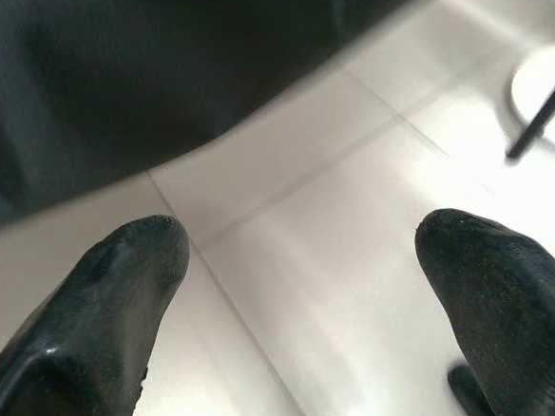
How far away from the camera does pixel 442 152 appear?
81.0 cm

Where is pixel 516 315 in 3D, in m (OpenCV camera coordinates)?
(0.040, 0.018, 0.064)

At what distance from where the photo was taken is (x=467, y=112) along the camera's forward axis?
2.749ft

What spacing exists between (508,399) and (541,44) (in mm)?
1077

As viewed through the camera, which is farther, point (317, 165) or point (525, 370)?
point (317, 165)

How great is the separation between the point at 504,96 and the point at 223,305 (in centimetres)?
73.9

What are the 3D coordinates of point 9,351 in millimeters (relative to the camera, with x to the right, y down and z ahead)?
(-39, 21, 54)

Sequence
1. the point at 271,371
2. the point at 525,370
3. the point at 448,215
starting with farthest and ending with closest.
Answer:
the point at 271,371, the point at 448,215, the point at 525,370

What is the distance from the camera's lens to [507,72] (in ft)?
2.846

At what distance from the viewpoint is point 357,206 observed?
0.796 metres

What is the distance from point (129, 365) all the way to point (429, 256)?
0.237ft

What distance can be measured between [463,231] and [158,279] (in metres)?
0.066

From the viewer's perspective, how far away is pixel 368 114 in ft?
2.848

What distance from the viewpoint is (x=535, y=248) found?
0.069m

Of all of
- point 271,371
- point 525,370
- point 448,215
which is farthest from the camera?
point 271,371

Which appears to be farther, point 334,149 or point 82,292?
point 334,149

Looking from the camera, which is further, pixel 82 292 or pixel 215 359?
pixel 215 359

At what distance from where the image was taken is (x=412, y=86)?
882 mm

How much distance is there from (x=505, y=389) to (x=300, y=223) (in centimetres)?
72.9

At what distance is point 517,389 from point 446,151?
821 mm

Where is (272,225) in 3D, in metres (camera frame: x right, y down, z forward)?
(-0.011, 0.036, 0.798)

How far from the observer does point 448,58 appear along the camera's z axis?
0.905 m

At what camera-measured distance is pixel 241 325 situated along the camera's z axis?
0.685 metres
